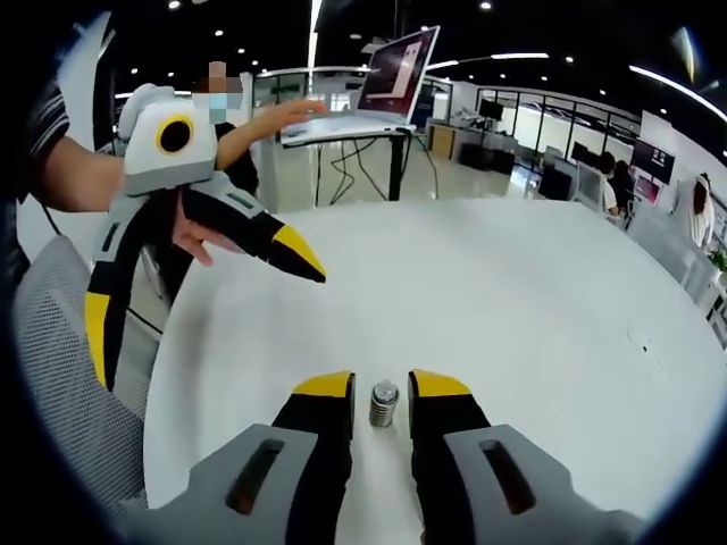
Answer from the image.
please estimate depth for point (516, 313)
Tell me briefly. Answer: Point (516, 313) has a depth from the camera of 24 centimetres.
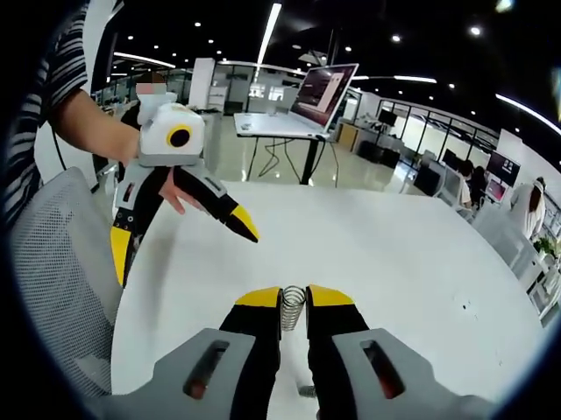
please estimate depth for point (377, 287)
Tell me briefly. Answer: Point (377, 287) has a depth from the camera of 26 centimetres.
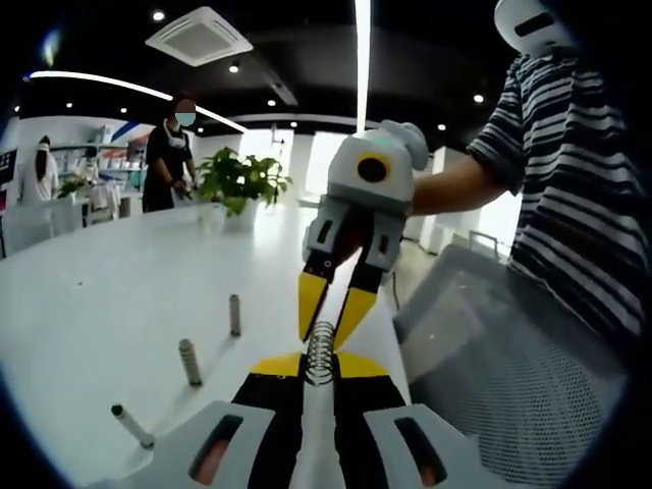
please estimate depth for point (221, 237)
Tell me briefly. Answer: Point (221, 237) has a depth from the camera of 67 centimetres.
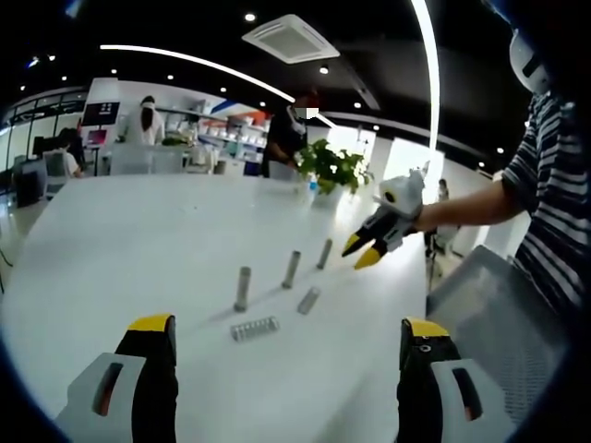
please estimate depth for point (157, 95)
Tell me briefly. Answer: Point (157, 95) has a depth from the camera of 292 centimetres.
